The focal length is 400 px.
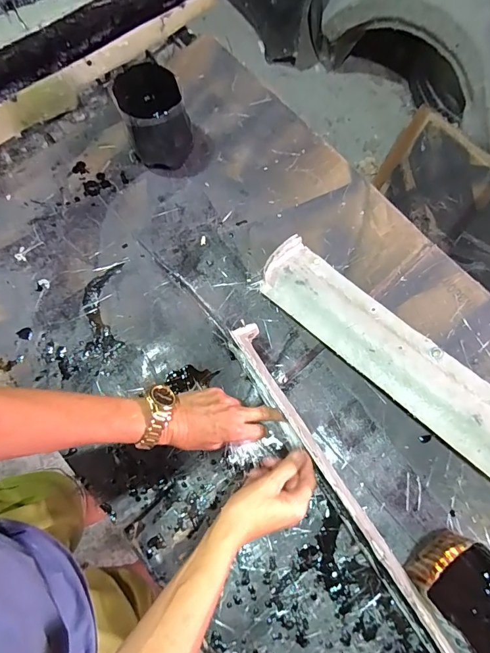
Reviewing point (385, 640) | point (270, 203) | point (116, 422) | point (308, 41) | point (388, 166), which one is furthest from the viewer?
point (308, 41)

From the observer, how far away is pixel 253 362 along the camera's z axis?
48.5cm

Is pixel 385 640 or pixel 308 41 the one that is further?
pixel 308 41

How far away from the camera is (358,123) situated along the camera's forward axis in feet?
5.091

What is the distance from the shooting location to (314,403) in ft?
1.941

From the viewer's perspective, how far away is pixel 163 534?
21.21 inches

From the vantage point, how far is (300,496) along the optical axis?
1.442ft

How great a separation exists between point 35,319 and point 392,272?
1.859 ft

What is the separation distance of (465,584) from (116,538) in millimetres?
1026

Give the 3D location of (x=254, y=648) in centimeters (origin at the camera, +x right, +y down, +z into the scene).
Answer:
(1.3, 41.6, 49.2)

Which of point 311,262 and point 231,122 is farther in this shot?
point 231,122

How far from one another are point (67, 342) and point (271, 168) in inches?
17.42

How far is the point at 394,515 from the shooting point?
1.769 feet

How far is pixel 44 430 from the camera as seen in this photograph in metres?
0.387

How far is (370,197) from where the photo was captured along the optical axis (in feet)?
2.220

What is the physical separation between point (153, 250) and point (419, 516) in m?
0.572

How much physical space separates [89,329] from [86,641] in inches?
16.27

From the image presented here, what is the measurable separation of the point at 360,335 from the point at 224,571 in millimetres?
354

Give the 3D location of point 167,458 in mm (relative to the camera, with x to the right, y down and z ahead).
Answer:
(-109, 190, 560)

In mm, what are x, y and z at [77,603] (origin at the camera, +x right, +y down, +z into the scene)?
(-212, 354, 499)

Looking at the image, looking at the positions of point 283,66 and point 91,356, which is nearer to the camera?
point 91,356

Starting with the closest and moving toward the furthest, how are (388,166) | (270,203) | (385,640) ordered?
(385,640) < (270,203) < (388,166)

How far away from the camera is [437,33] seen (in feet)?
3.700
